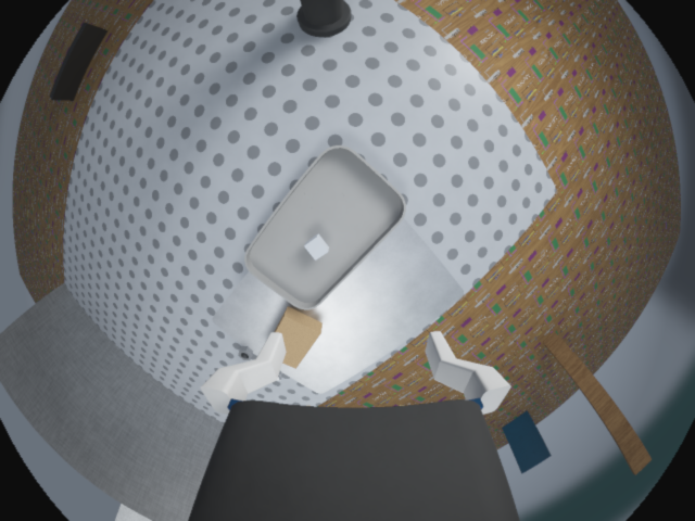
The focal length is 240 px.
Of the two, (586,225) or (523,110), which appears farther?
(586,225)

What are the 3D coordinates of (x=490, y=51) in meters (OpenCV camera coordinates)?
(0.750, -1.098, 0.732)

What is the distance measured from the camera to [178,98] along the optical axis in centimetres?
29.1

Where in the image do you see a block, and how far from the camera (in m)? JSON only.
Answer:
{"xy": [316, 246], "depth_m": 0.383}

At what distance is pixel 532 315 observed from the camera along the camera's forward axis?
1369 millimetres

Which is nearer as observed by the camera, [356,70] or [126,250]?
[356,70]

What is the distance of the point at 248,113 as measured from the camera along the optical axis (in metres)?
0.318

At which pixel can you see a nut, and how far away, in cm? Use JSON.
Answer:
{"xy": [245, 355], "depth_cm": 50.7}

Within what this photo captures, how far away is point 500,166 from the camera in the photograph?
0.352 metres

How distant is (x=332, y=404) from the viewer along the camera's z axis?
1.665 metres

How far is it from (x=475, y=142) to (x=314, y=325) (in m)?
0.455

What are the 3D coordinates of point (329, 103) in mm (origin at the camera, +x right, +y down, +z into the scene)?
(-28, -248, 318)

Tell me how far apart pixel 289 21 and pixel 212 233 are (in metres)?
0.420

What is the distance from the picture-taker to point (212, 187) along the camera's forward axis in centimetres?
36.4

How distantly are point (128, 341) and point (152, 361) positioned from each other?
0.114m

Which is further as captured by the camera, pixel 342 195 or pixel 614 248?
pixel 614 248

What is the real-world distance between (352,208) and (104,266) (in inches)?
27.88

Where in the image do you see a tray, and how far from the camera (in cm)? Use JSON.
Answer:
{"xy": [328, 212], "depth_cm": 38.3}

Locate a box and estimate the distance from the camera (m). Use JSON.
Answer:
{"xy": [298, 335], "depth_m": 0.443}

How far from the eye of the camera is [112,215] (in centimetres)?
36.9

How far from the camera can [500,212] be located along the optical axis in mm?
386
